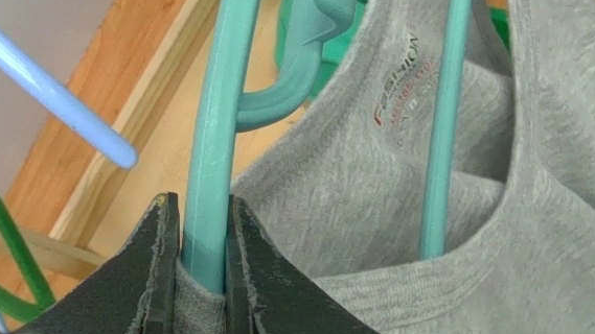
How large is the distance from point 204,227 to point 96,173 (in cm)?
62.5

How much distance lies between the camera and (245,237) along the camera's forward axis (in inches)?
4.55

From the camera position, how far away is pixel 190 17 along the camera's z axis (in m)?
0.75

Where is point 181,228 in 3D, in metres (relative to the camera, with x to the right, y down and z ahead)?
(-0.023, 0.012, 0.130)

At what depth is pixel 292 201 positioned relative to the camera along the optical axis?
0.579 feet

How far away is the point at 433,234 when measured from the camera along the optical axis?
205mm

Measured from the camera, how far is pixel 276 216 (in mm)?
172

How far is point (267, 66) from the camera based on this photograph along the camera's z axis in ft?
2.43

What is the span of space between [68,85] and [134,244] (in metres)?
0.78

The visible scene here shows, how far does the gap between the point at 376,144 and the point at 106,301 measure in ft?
0.40

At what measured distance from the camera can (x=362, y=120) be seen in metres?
0.19

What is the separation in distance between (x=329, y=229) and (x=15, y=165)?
2.348 feet

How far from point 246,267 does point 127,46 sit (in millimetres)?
766

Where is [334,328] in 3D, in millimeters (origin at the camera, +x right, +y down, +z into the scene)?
(4, 19, 81)

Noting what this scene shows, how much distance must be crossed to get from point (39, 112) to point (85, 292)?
2.571ft

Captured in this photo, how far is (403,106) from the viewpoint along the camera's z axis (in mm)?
202

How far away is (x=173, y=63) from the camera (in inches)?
29.76

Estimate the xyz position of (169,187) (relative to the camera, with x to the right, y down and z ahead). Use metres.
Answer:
(-0.138, 0.021, 0.721)
